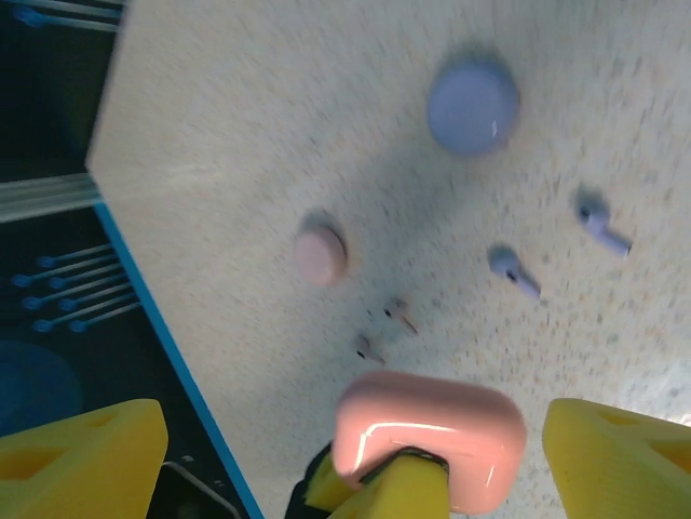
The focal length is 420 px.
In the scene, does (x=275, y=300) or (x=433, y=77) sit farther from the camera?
(x=275, y=300)

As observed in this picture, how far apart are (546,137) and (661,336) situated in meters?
0.12

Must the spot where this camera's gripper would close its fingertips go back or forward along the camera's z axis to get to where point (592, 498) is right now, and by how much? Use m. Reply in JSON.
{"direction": "back", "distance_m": 0.017}

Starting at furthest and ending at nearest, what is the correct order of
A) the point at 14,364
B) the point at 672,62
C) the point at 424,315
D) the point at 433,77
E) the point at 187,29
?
the point at 14,364 > the point at 187,29 > the point at 424,315 > the point at 433,77 > the point at 672,62

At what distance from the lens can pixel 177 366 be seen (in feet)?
2.21

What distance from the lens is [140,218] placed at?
22.83 inches

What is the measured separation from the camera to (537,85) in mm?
214

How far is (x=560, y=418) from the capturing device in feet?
0.28

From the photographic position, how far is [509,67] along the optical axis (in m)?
0.22

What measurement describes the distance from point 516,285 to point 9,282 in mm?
683

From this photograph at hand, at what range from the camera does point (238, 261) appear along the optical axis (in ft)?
1.46

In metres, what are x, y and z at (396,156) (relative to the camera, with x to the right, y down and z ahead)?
(0.033, -0.071, 0.281)

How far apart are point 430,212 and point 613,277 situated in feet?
0.36

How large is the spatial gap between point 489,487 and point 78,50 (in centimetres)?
57.7

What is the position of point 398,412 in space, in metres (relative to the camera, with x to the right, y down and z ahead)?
(0.015, 0.043, 0.123)

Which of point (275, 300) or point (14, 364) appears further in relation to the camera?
point (14, 364)

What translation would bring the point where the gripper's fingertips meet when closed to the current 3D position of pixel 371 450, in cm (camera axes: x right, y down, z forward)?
(0.6, 2.1, 3.3)

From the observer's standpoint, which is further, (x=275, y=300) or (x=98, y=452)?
(x=275, y=300)

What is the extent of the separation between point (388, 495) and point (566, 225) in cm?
17.2

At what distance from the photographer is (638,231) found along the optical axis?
0.20m

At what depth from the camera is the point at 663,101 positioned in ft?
0.60

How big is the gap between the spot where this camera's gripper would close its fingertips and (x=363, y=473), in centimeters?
4.8

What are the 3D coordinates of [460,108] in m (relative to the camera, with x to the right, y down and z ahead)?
(0.060, -0.082, 0.223)

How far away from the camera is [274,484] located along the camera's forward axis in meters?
0.55

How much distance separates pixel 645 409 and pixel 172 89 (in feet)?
1.57

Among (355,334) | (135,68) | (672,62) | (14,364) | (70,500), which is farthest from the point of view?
(14,364)

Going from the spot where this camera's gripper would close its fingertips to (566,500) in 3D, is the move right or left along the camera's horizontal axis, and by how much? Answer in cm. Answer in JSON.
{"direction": "right", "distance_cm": 4.4}
